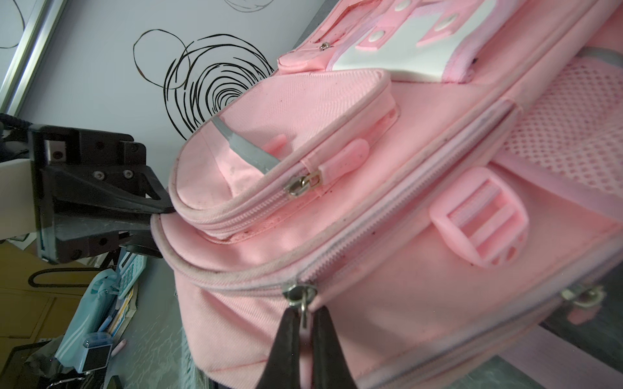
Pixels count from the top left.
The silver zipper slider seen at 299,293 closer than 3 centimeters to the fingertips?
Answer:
yep
